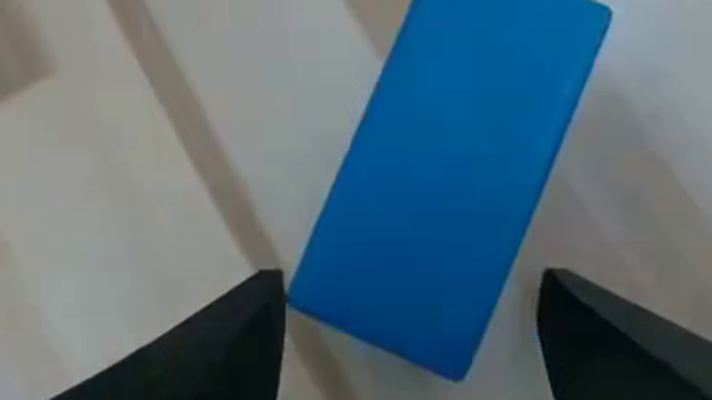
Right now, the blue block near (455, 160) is 2.5 cm from the gripper tips.
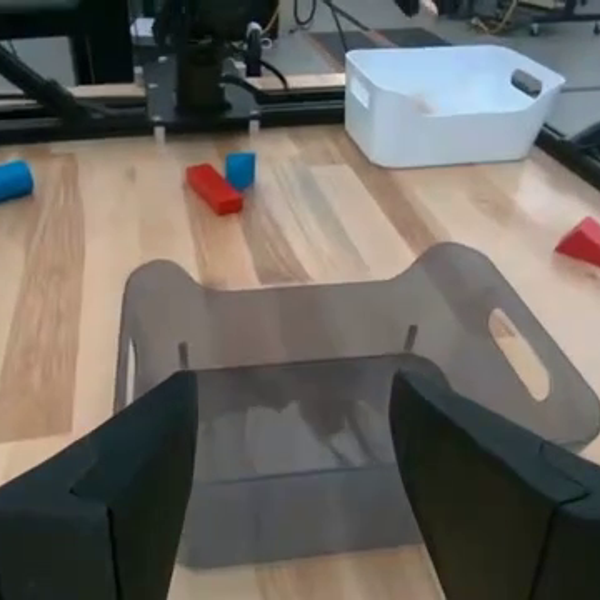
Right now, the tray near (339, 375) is 23.5 cm from the gripper tips.
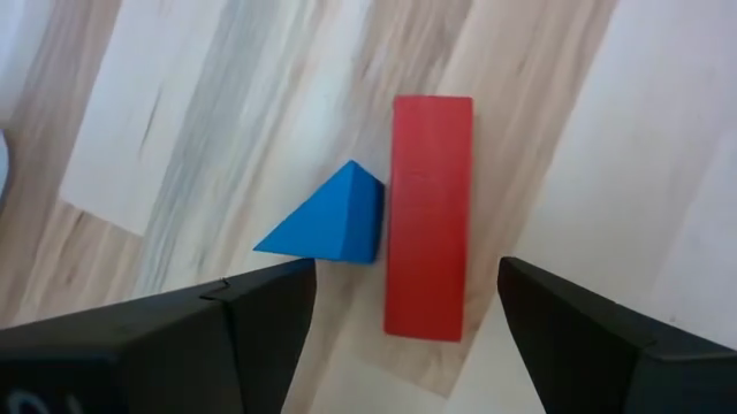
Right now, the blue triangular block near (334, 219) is 2.7 cm from the gripper tips.
